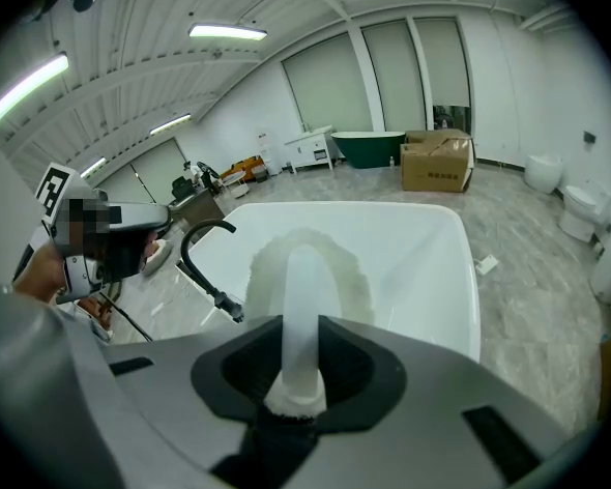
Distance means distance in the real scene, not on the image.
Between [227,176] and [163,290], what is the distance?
4.055 m

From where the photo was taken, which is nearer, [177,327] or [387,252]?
[387,252]

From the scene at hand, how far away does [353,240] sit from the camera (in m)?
0.865

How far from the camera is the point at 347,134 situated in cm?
246.5

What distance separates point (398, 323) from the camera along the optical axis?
2.177 feet

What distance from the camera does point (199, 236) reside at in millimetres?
1833

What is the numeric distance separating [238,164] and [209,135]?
1.797 metres

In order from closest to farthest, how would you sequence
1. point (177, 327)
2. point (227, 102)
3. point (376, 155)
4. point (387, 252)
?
point (387, 252) < point (177, 327) < point (376, 155) < point (227, 102)

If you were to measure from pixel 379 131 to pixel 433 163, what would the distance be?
5.757 ft

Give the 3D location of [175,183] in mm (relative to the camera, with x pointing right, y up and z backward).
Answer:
(-2632, 1219, -2482)

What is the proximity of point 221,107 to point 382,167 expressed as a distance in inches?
193.25

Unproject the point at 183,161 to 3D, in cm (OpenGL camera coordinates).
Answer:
(-439.0, 300.0, -434.6)

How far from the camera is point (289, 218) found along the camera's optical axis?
40.73 inches

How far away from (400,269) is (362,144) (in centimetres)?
223.1

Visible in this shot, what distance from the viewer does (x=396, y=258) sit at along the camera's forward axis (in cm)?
77.3

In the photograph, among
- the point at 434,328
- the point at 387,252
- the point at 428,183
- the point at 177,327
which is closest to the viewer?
the point at 434,328

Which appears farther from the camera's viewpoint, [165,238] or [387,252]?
[165,238]

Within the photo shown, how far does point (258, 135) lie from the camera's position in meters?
3.500

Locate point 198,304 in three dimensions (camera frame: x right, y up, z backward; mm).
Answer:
(-1096, -619, -1362)

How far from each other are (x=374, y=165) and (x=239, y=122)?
12.996ft

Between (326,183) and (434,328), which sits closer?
(434,328)

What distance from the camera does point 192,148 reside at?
4353 mm

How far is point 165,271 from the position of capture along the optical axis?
2078 millimetres
